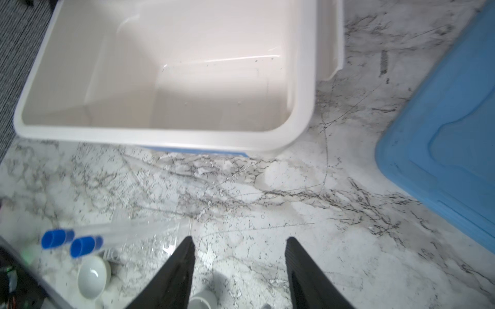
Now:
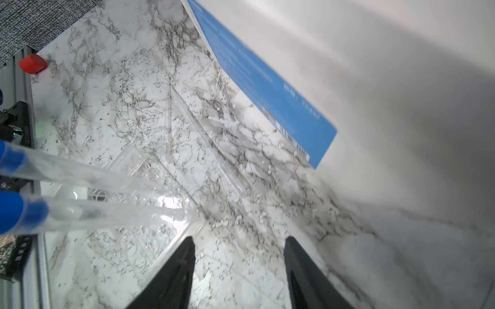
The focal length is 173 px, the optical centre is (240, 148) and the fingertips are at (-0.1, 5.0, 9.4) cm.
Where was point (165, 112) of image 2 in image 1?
[128, 174]
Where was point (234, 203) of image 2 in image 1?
[203, 197]
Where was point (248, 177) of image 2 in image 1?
[202, 177]
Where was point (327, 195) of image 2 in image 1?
[246, 157]
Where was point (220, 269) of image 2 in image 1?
[213, 238]
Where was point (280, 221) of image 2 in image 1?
[231, 187]
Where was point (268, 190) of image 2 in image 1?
[217, 175]
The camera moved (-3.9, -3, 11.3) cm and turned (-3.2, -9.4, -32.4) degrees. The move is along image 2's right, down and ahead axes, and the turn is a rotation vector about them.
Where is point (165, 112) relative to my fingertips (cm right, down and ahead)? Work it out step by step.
In image 1: (128, 174)
Lens distortion: small
Without the rotation = (128, 174) rotated by (3.2, 9.4, 32.4) degrees = (169, 112)
Disparity in x = 169 − 165 = 4 px, too small to triangulate
Depth by eye ≈ 27.3 cm
Right of the camera ≈ -11.8 cm
Down from the camera ≈ -5.3 cm
From the fingertips = (right, down, depth) − fingertips = (-11.8, -5.3, 27.3) − (-0.1, 5.0, 9.4) = (-11.7, -10.3, 17.9) cm
Is that point where the fingertips would close? no
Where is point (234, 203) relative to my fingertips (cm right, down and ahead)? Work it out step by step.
In image 1: (203, 197)
Lens distortion: small
Without the rotation = (203, 197) rotated by (3.2, 9.4, 32.4) degrees = (214, 167)
Disparity in y = 167 − 203 = -36 px
Pixels from centre = 167 − 148 = 19 px
Depth = (focal length × move down − pixels from centre × move ahead) ÷ disparity = (173 × (-3) − 19 × 11.3) ÷ (-36) = (-519 − 214.7) ÷ (-36) = -733.7 ÷ (-36) = 20.4 cm
Right of the camera ≈ -0.6 cm
Down from the camera ≈ 6.1 cm
From the fingertips = (right, down, depth) − fingertips = (-0.6, 6.1, 20.4) − (-0.1, 5.0, 9.4) = (-0.5, 1.1, 11.0) cm
Is that point where the fingertips would close? no
